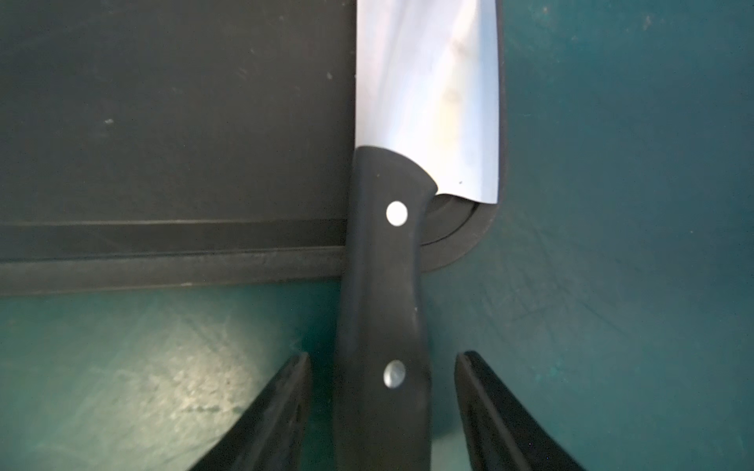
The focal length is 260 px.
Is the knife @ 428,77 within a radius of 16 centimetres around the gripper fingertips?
Yes.

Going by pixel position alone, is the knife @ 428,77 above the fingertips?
Yes.

